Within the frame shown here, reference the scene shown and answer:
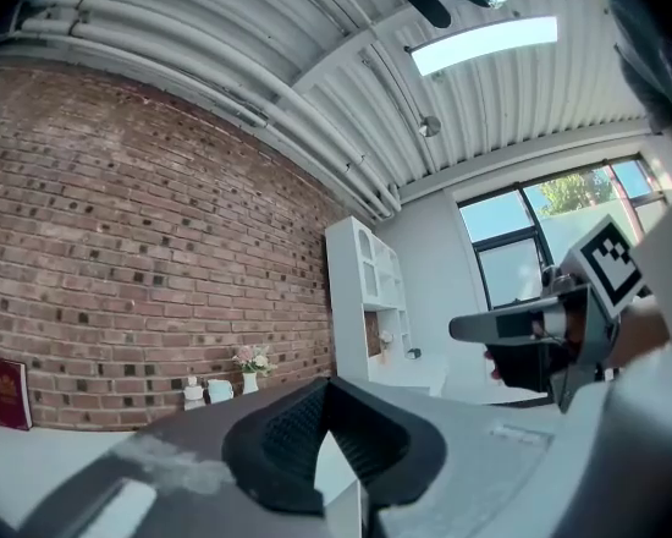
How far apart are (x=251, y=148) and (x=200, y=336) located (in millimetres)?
1258

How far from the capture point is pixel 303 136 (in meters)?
1.229

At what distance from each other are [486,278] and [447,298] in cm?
66.8

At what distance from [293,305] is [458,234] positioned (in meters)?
2.020

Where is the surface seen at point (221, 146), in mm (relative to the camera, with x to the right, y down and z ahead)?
(-700, -791, 928)

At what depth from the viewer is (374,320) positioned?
1.728 metres

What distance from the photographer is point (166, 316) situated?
1.755ft

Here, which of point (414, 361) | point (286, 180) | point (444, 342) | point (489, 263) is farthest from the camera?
point (489, 263)

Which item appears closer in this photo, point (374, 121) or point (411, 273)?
point (374, 121)

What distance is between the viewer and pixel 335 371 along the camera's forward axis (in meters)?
1.208

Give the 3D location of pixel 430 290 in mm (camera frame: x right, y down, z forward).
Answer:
(1072, 230, 1960)

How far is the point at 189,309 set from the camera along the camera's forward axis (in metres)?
0.616

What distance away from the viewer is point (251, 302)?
2.821 feet

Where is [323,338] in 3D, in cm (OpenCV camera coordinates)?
(-8.5, 47.4, 120.3)

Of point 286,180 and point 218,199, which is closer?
point 218,199

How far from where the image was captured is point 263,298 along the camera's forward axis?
36.36 inches

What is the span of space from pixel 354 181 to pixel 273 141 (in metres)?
0.842

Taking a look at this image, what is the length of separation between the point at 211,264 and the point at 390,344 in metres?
1.524

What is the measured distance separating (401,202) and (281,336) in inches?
89.01

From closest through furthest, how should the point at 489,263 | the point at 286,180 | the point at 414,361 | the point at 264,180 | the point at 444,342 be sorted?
the point at 264,180, the point at 286,180, the point at 414,361, the point at 444,342, the point at 489,263

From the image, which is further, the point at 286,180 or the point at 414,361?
the point at 414,361

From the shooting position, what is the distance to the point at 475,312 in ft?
5.389

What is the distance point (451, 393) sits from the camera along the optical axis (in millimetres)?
1510
